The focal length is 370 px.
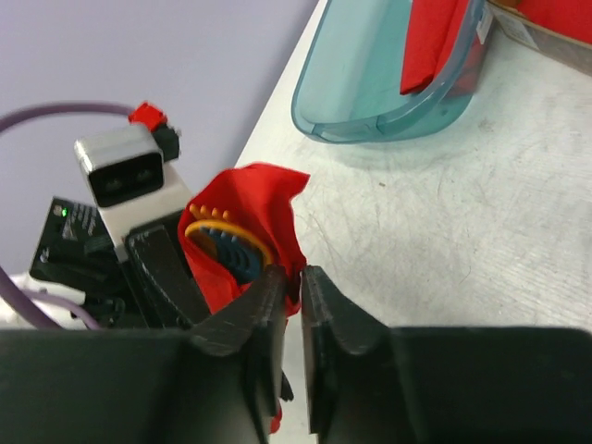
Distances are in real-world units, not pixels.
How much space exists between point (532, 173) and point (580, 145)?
1.58 inches

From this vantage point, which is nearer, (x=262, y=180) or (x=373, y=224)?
(x=262, y=180)

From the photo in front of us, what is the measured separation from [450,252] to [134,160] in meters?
0.296

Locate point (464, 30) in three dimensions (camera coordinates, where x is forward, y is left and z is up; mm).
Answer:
(344, -163, 181)

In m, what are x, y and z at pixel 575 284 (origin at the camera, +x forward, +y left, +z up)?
(0.275, -0.215, -0.049)

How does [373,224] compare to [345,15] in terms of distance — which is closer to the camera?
[373,224]

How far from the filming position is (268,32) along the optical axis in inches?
29.35

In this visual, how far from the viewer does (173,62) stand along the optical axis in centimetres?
67.0

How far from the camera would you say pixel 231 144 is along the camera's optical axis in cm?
78.7

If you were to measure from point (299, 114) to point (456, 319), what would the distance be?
1.045 ft

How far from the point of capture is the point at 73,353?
3.2 centimetres

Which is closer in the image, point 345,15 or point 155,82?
point 345,15

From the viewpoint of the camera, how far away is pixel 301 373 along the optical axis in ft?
1.453

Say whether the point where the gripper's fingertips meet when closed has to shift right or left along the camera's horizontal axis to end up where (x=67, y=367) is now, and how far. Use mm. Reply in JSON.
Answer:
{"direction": "left", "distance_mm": 17}

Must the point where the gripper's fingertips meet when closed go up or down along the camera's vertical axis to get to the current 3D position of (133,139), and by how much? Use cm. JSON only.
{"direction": "up", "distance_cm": 6.5}

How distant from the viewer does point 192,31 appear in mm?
670

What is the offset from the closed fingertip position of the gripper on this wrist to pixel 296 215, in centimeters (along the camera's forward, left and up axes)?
(40.8, -0.6, 2.6)

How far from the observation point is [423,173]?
1.357 feet

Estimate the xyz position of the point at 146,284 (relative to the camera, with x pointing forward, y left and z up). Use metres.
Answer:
(0.214, 0.087, -0.038)

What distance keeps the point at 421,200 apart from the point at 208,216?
308 millimetres

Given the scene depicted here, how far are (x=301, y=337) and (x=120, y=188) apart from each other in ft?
1.053

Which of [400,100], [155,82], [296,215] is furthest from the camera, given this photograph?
[155,82]

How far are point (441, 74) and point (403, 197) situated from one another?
13.9cm

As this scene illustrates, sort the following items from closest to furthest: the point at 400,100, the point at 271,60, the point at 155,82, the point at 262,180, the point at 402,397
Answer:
the point at 402,397 → the point at 262,180 → the point at 400,100 → the point at 155,82 → the point at 271,60

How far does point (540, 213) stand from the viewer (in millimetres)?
310

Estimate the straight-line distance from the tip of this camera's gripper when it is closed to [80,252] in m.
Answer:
0.200

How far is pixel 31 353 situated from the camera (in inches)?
1.25
